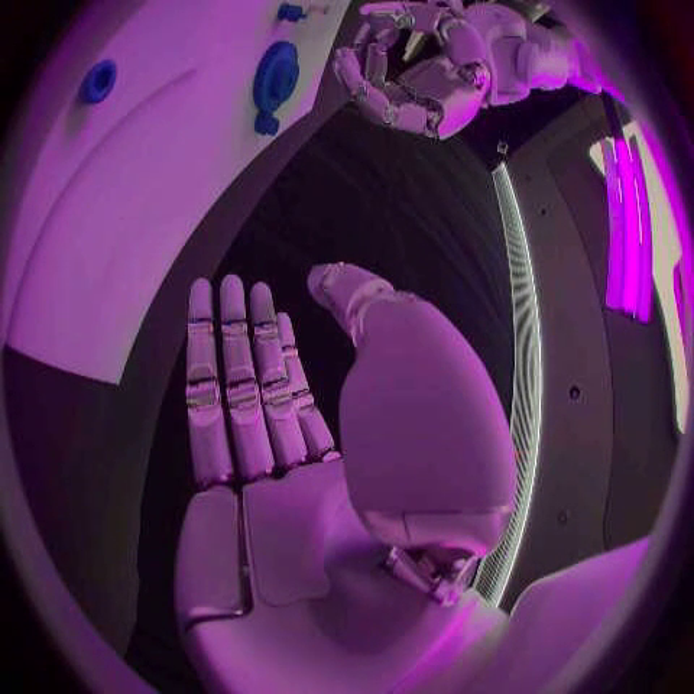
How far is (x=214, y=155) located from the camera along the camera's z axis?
0.109m

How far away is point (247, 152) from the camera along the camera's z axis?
0.494 ft

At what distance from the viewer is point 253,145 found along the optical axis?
15.2 cm
